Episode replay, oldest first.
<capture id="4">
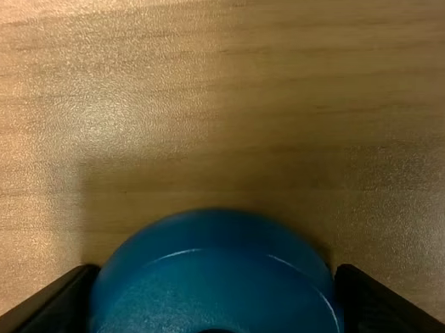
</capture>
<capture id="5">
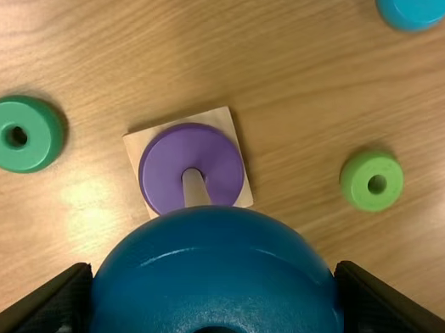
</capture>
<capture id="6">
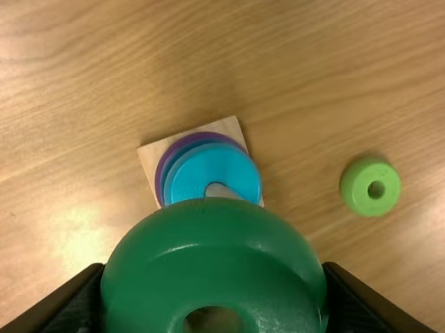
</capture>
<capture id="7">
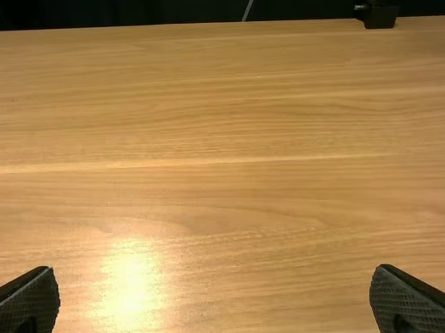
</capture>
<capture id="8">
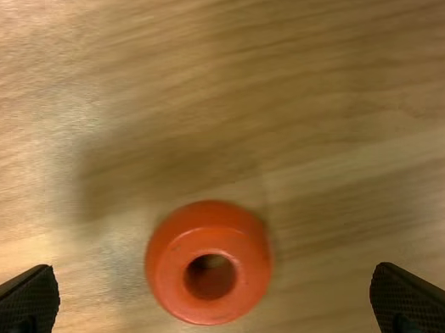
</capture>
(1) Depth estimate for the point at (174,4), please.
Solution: Approx. 10.2 cm
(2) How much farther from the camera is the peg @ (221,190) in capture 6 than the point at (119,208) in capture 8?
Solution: 8.0 cm
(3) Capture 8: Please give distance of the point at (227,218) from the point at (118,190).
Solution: Approx. 4.0 cm
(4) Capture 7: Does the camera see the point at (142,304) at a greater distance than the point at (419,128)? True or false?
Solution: False
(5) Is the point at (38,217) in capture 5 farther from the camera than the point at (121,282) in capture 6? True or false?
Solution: True
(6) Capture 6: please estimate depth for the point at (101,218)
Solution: Approx. 27.5 cm
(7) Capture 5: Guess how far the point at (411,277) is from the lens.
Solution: Approx. 33.6 cm
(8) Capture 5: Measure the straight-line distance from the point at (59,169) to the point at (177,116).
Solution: Approx. 10.4 cm
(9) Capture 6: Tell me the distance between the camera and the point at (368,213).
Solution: Approx. 30.2 cm
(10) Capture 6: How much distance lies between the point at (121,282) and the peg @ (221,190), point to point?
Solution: Approx. 12.6 cm
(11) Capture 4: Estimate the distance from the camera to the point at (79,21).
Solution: Approx. 7.2 cm
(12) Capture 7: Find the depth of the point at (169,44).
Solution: Approx. 50.5 cm
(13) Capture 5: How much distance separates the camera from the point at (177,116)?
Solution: Approx. 26.7 cm
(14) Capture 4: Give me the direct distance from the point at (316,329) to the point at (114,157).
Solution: Approx. 6.5 cm
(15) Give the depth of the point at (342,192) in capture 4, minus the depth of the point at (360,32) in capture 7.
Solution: -44.5 cm
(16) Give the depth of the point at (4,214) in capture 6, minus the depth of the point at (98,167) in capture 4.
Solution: 17.6 cm
